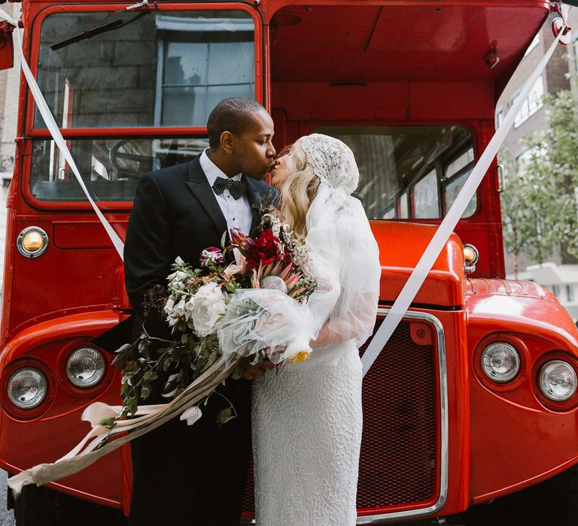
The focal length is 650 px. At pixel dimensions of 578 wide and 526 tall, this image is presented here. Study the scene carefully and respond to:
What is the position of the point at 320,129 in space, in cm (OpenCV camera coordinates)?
(22, -96, 467)

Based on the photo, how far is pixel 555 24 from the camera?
3477 mm

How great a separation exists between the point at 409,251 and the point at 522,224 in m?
17.5

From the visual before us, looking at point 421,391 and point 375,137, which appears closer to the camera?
point 421,391

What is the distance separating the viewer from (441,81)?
4.62 m

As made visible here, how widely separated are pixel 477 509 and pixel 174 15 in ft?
10.4

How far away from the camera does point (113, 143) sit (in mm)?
3314

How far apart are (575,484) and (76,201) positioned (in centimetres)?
278

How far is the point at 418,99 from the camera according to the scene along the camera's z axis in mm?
4625

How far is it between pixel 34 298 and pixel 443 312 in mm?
1968

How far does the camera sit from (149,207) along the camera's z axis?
222 centimetres

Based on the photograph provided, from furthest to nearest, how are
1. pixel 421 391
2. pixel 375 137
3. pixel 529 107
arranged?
pixel 529 107
pixel 375 137
pixel 421 391

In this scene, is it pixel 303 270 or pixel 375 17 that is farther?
pixel 375 17

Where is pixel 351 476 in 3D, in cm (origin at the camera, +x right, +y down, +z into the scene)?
(21, 71, 217)

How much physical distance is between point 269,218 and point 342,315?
1.32 ft

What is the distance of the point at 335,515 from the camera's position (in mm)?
2117

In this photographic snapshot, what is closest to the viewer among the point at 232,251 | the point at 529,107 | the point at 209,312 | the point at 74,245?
the point at 209,312

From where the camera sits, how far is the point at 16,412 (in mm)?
2760

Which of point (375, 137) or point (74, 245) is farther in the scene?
point (375, 137)

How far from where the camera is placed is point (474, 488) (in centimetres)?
279

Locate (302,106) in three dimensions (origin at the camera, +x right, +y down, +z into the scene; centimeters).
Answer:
(10, -113, 470)

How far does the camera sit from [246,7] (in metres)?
3.38

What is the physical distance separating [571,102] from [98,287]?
1605cm
